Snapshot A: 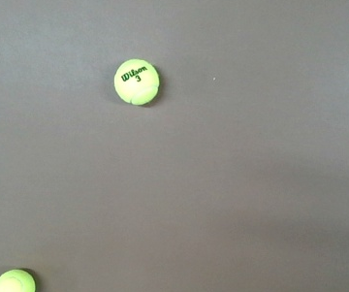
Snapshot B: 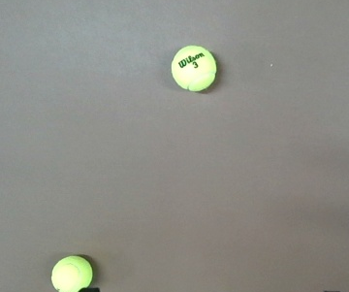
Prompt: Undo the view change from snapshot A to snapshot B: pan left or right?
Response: Right

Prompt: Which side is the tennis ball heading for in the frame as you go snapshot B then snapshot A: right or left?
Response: Left

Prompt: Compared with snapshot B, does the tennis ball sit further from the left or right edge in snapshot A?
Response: Right

